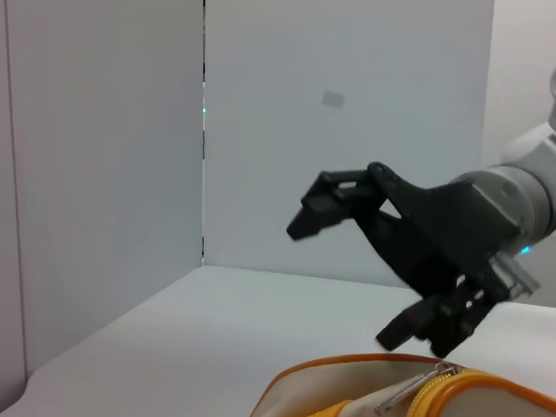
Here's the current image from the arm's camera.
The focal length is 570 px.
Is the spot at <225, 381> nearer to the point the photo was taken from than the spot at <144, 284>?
yes
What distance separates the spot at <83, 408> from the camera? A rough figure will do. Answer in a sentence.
The camera sees the spot at <83, 408> at a depth of 488 mm.
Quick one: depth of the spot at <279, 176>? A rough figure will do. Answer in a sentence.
The estimated depth of the spot at <279, 176> from the camera is 864 mm.
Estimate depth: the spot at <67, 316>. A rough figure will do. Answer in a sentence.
The spot at <67, 316> lies at roughly 591 mm from the camera.
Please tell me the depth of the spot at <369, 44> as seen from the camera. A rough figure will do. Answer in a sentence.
The spot at <369, 44> appears at a camera distance of 801 mm.
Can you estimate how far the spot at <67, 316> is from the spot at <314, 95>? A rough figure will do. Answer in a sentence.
The straight-line distance between the spot at <314, 95> and the spot at <67, 316> is 456 mm.
